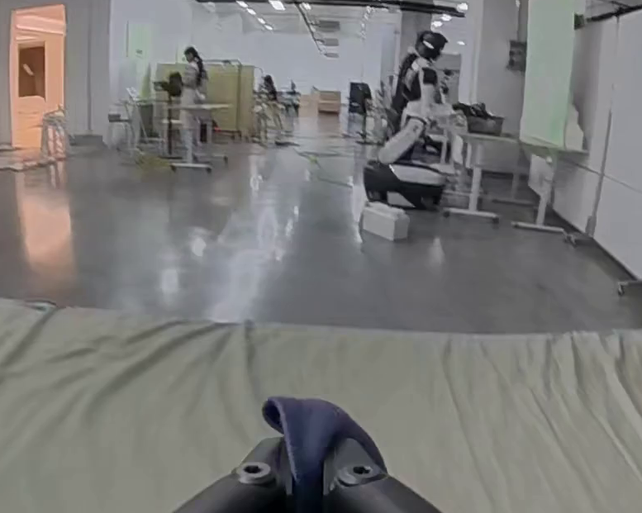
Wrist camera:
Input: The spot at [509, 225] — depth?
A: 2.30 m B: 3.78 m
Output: B
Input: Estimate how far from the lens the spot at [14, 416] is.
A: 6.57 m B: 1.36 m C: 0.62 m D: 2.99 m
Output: C
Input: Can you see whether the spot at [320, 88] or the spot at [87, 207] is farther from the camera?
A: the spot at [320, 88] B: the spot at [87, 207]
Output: A
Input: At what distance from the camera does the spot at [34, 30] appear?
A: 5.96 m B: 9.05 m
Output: A
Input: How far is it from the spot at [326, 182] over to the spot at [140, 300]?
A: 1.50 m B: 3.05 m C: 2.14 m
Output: B
